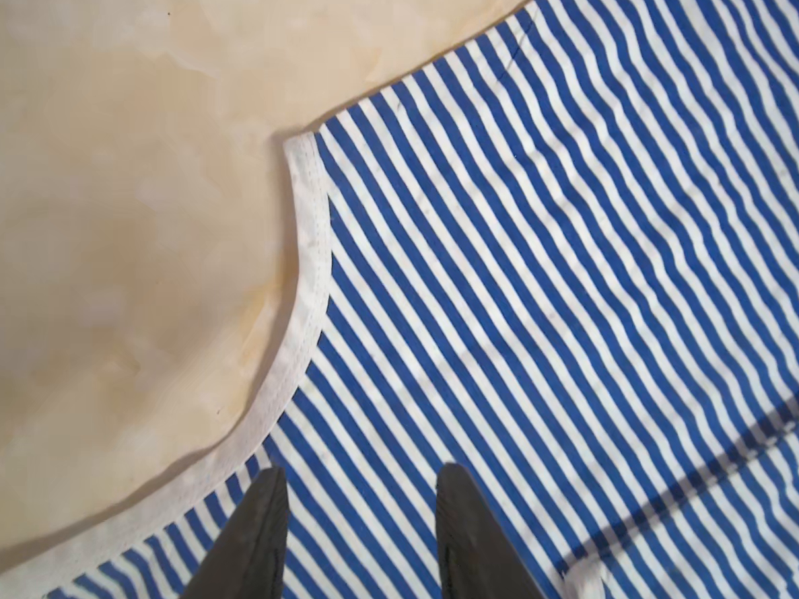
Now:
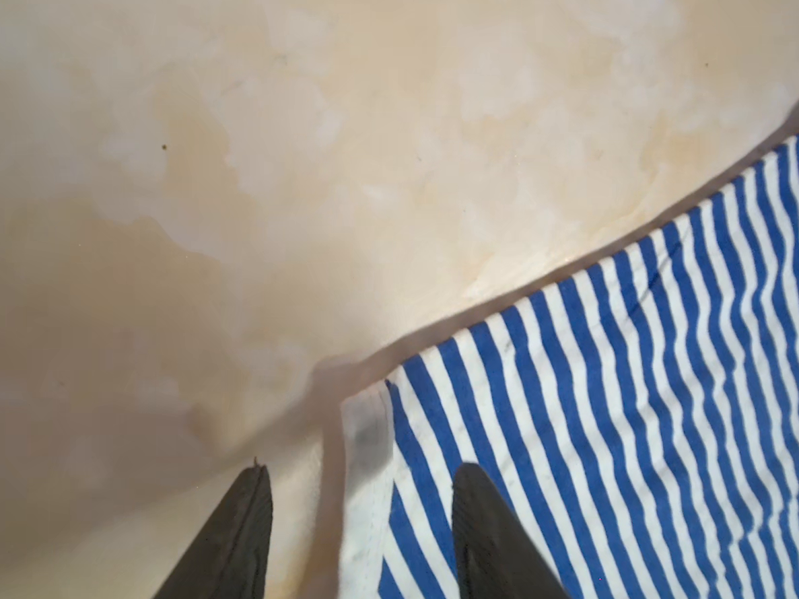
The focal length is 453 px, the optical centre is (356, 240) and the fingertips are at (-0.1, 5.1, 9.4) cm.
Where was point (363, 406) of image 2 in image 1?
[298, 145]
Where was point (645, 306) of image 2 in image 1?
[512, 71]
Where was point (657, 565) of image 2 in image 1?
[577, 283]
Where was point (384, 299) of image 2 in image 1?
[310, 87]
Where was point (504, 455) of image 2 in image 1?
[416, 189]
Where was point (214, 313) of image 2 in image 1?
[208, 105]
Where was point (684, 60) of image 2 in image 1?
out of view
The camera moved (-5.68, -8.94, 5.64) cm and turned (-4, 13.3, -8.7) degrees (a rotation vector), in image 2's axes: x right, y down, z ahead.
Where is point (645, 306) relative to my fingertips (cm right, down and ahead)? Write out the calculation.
In image 1: (512, 71)
Lens distortion: small, but non-square pixels can throw off triangulation
Depth ≈ 13.8 cm
Right of the camera = (x − centre x) × depth ÷ focal length = (645 − 356) × 13.8 ÷ 453 = 8.8 cm
Down from the camera = (y − centre y) × depth ÷ focal length = (306 − 240) × 13.8 ÷ 453 = 2.0 cm
From the fingertips = (right, down, depth) − fingertips = (8.8, 2.0, 13.8) − (-0.1, 5.1, 9.4) = (8.9, -3.1, 4.4) cm
If I closed now, would that point be between the fingertips? no
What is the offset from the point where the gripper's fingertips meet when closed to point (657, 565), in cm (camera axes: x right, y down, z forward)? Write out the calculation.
In image 1: (577, 283)
Lens distortion: small
Corrected for the turn = (577, 283) rotated by (4, -13.3, 8.7) degrees = (452, 272)
Shift in y = 272 − 565 = -293 px
Pixels from centre = 272 − 240 = 32 px
Depth = (focal length × move down − pixels from centre × move ahead) ÷ shift = (453 × (-8.94) − 32 × 5.64) ÷ (-293) = (-4049.82 − 180.48) ÷ (-293) = -4230.3 ÷ (-293) = 14.4 cm
Right of the camera ≈ 9.6 cm
Down from the camera ≈ 9.7 cm
From the fingertips = (right, down, depth) − fingertips = (9.6, 9.7, 14.4) − (-0.1, 5.1, 9.4) = (9.7, 4.6, 5.0) cm
If I closed now, would that point be between the fingertips? no
